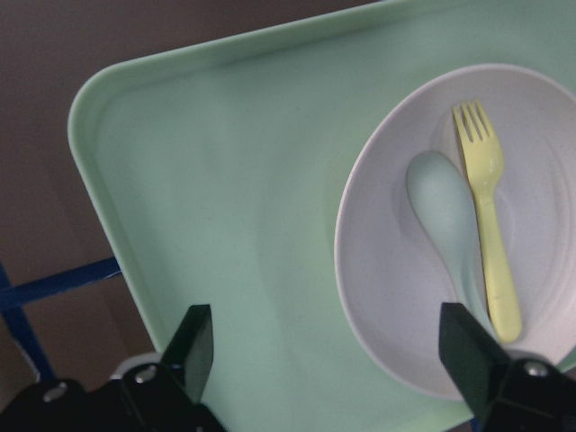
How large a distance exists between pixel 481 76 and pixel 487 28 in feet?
0.141

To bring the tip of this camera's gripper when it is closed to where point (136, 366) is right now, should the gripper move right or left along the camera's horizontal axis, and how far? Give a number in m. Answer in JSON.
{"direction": "left", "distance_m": 0.052}

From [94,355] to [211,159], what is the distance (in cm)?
11.8

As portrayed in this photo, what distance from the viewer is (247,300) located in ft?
0.769

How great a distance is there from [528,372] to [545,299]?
221 mm

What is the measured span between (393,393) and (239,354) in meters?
0.106

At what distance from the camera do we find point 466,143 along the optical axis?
0.790ft

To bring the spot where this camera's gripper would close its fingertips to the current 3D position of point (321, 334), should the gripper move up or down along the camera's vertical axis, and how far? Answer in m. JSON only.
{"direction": "down", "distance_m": 0.032}

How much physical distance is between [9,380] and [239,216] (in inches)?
5.52

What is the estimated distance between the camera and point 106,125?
20.4 centimetres

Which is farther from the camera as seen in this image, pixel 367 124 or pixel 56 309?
pixel 367 124

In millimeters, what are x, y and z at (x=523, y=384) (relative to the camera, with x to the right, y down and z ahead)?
(54, 40, 99)

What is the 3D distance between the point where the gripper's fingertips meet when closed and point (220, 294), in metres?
0.088

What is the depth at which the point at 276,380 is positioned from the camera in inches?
9.70

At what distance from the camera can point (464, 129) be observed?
9.53 inches

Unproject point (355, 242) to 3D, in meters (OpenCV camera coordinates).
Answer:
(0.034, 0.016, 0.240)

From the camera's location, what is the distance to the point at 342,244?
0.769 ft

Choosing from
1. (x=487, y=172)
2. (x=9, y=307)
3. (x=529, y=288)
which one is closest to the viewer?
(x=9, y=307)

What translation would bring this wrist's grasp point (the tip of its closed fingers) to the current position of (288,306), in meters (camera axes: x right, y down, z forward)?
(-0.015, 0.014, 0.082)

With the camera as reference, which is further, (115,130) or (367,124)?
(367,124)

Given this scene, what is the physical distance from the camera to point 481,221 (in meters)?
0.259

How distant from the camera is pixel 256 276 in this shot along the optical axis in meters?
0.234

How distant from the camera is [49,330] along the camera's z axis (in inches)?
8.28

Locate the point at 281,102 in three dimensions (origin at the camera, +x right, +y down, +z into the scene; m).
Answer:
(-0.008, -0.060, 0.224)

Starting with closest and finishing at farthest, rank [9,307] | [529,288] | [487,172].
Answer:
[9,307] → [487,172] → [529,288]

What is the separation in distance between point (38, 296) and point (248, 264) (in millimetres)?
105

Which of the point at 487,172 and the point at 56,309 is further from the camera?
the point at 487,172
